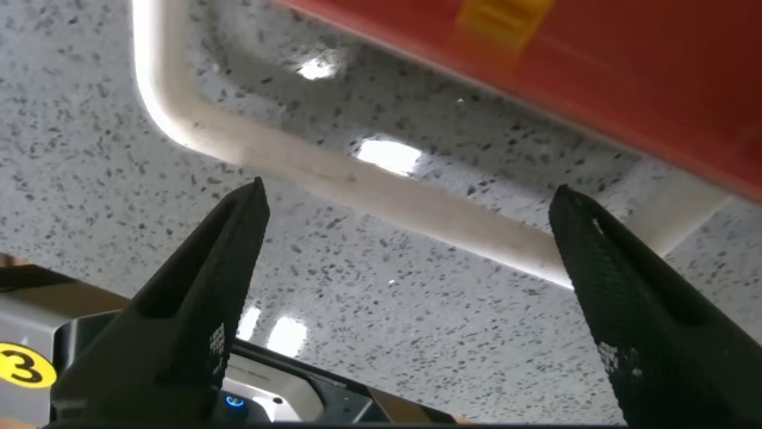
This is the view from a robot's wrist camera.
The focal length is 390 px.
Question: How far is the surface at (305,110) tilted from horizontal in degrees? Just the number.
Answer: 0

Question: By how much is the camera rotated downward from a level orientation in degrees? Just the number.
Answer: 55

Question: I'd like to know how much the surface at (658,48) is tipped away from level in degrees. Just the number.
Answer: 5

